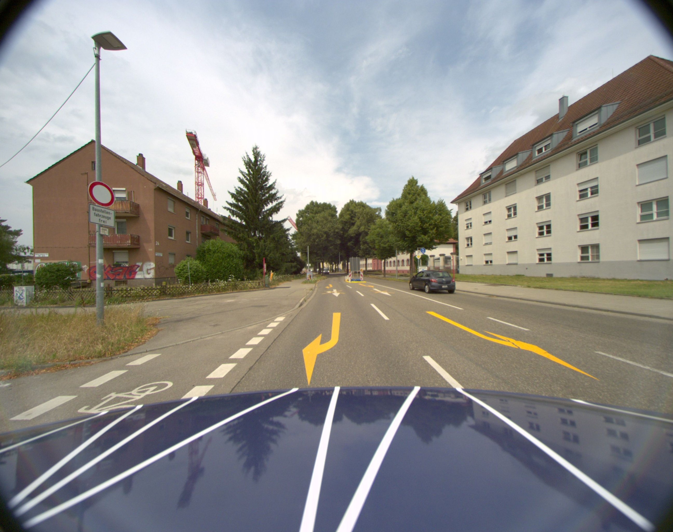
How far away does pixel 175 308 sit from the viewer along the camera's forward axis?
34.2 ft

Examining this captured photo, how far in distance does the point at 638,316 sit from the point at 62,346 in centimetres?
1533

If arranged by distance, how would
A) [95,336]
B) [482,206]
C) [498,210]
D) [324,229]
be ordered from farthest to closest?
[324,229] > [482,206] > [498,210] > [95,336]

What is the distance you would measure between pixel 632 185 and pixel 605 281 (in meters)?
7.14

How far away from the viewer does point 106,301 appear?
38.5ft

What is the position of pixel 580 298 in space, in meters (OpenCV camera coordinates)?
(11.71, 1.42, 11.42)

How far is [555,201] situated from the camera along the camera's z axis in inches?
887

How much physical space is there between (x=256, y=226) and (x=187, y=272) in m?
12.5

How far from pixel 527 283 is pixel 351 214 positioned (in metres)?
39.1

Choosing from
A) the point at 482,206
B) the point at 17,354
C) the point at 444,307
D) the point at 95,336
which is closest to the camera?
the point at 17,354

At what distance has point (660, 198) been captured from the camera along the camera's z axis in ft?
51.8

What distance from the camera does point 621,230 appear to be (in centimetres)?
1784

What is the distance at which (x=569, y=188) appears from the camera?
21.4m

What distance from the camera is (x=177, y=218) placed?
24.9 meters

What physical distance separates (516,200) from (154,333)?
111ft

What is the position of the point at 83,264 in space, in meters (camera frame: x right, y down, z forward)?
(-22.06, -0.41, 20.48)

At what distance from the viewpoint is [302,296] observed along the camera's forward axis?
13.0 meters

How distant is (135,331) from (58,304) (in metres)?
11.0

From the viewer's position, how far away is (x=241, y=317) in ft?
27.1

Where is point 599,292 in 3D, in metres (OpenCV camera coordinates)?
(13.31, 1.23, 12.00)

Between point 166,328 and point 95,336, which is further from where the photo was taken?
point 166,328

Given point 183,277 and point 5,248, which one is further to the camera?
point 5,248

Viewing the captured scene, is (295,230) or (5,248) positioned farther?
(295,230)
